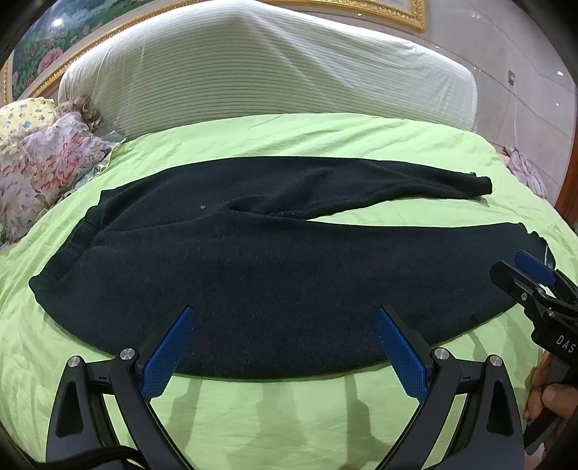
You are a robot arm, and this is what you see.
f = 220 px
Prompt: Which is the closer of the two, the point at (138, 250) or the point at (281, 384)? Format: JSON
Response: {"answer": "point at (281, 384)"}

Prompt: How far into the scene is the point at (213, 74), counting from the camera in m? Format: JSON
Response: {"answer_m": 0.402}

Prompt: How far is the point at (167, 330) located from the point at (198, 107) in m? Format: JSON
Response: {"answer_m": 0.552}

